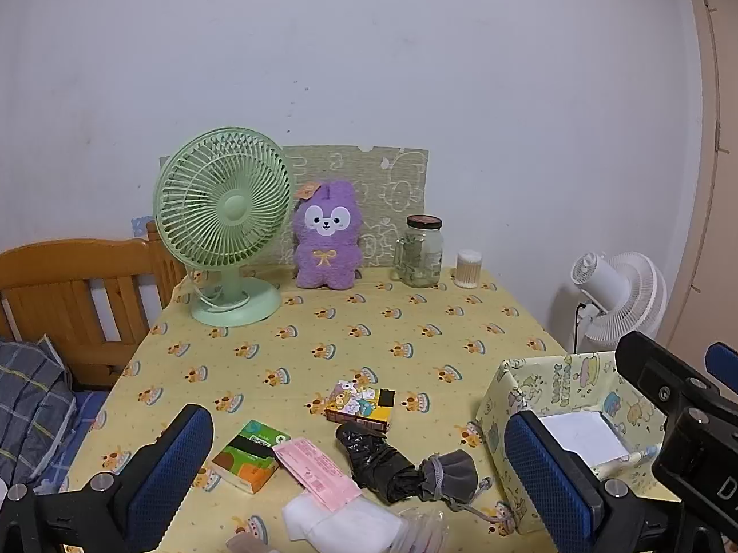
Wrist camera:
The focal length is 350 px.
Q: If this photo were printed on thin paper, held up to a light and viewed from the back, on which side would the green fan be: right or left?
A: Right
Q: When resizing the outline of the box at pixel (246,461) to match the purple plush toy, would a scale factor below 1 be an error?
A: Yes
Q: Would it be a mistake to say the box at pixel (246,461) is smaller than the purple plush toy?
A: No
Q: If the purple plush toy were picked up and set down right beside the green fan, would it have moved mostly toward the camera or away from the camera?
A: Toward the camera
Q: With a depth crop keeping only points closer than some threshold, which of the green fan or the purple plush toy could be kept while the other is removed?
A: The green fan
